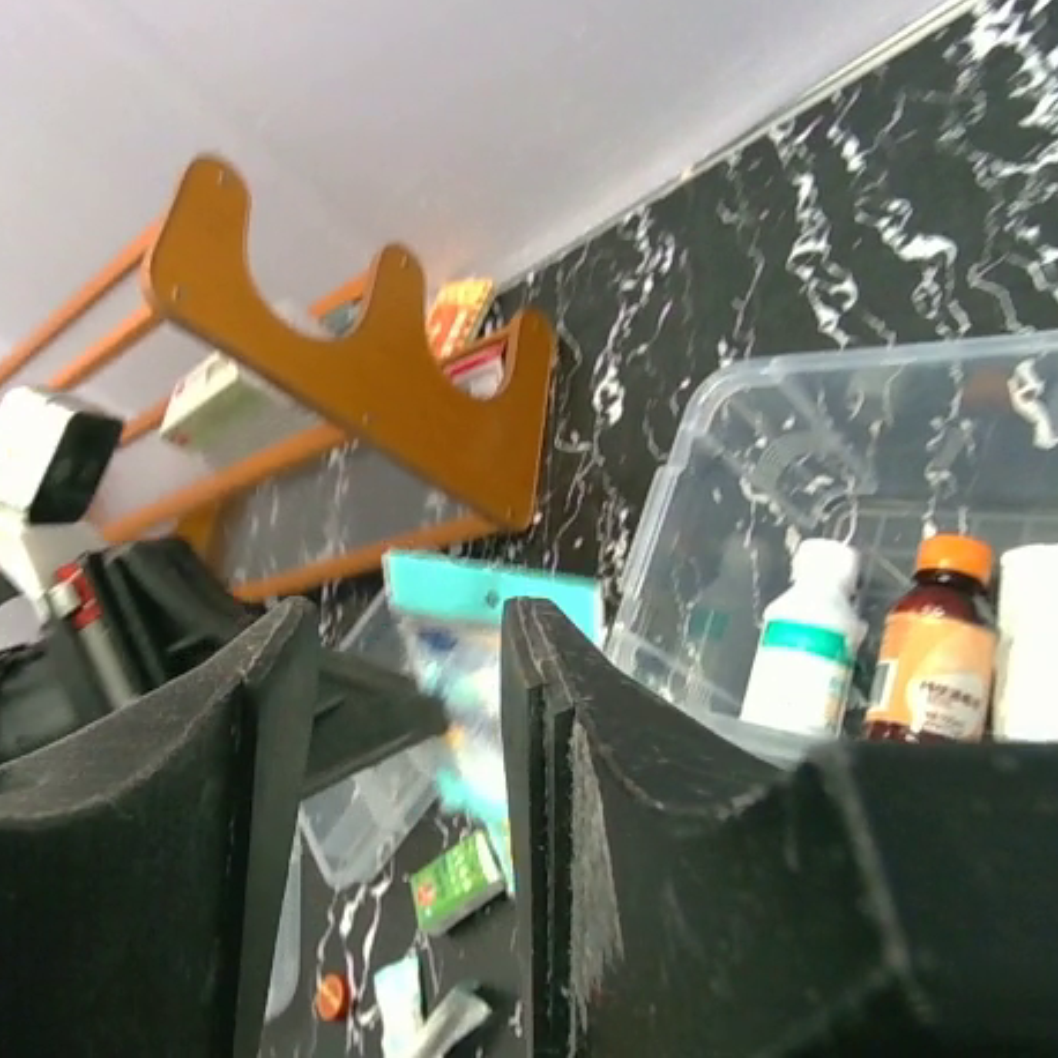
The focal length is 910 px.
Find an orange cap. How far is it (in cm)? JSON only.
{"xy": [966, 555], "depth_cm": 38.6}
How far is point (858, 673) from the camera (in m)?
0.427
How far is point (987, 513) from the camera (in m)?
0.422
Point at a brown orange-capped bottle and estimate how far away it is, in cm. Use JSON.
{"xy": [934, 666], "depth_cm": 36.5}
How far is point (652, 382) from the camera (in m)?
0.619
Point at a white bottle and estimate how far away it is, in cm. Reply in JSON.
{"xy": [811, 624], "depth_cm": 41.3}
